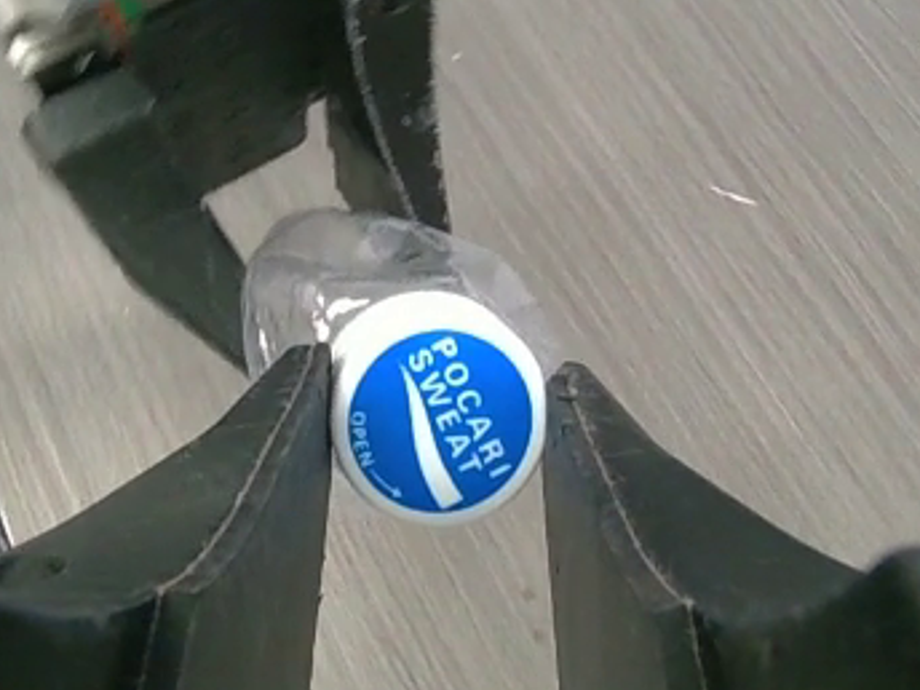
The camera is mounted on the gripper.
<question>Is the blue label narrower than a width of 1 centimeter?</question>
<answer>no</answer>
<question>What displacement of the bottle seen at column 437, row 335, in camera-frame left/right, up/down and forward/back, would make it coincide with the blue label seen at column 442, row 407? Report lengths in centimeters.</question>
<answer>0.1 centimeters right, 0.9 centimeters down, 0.1 centimeters back</answer>
